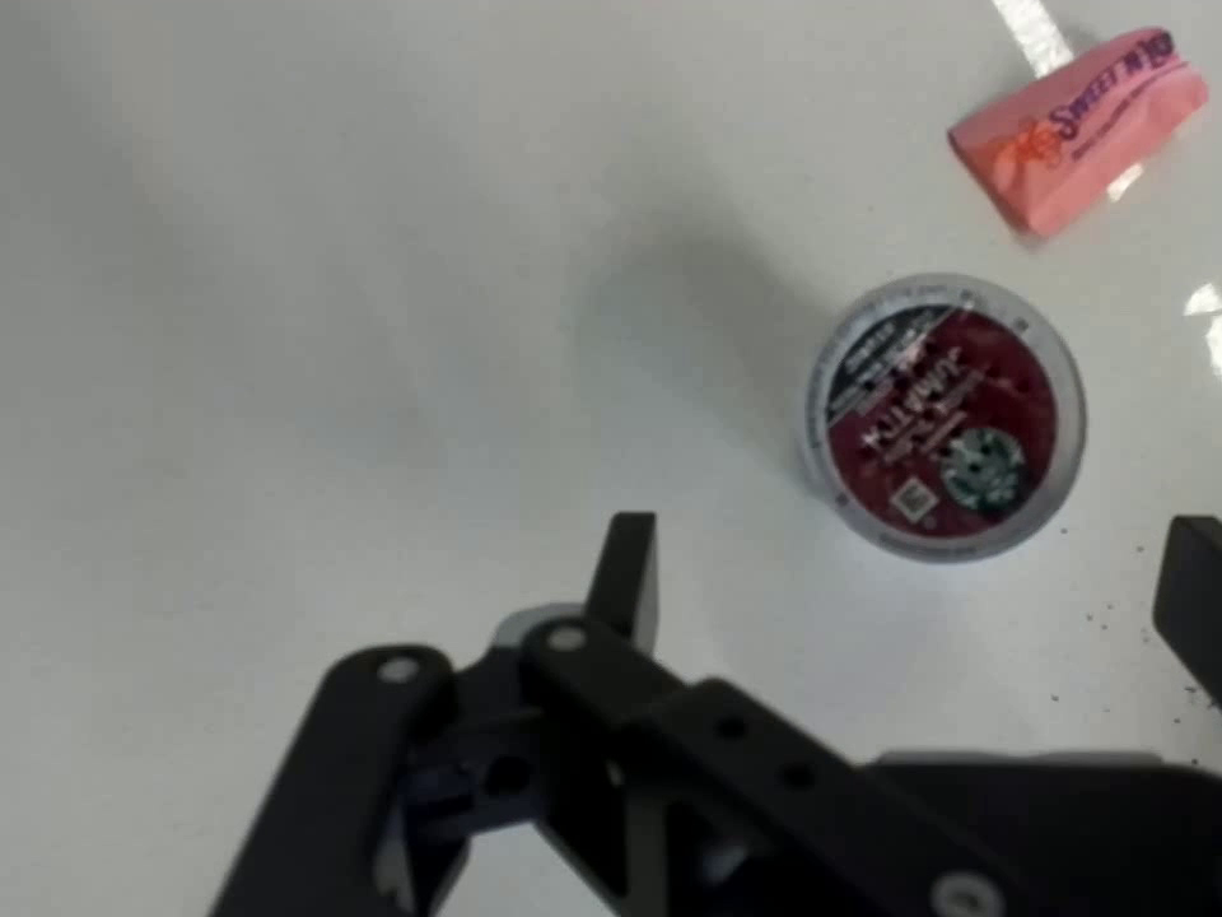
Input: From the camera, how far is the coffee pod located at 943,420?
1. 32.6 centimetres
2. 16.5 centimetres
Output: 2. 16.5 centimetres
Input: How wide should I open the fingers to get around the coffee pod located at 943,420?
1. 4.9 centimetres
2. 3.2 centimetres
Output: 1. 4.9 centimetres
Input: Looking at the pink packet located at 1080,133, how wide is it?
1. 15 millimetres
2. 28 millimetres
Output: 2. 28 millimetres
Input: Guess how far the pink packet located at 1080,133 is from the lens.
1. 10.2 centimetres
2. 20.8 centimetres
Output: 2. 20.8 centimetres
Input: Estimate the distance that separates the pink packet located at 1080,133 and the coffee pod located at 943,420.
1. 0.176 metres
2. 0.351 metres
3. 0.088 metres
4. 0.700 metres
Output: 3. 0.088 metres
